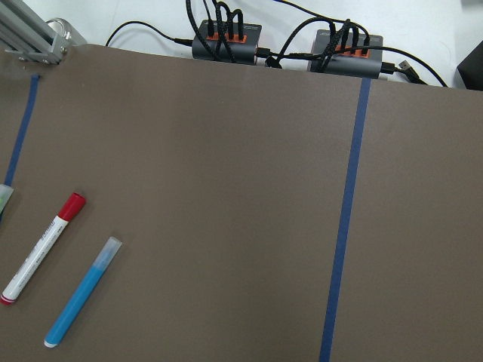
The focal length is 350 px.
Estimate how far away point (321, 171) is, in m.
0.384
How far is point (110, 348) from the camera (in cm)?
37.6
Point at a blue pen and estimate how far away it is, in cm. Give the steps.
Location: (86, 286)
Edges: (48, 346), (116, 240)
Size in the image = sqrt((116 - 48)^2 + (346 - 240)^2) = 126 px
Physical size ≈ 13.2 cm
Depth = focal length * physical size / size in the image = 350 * 13.2 / 126 = 36.7 cm
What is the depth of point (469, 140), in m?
0.372
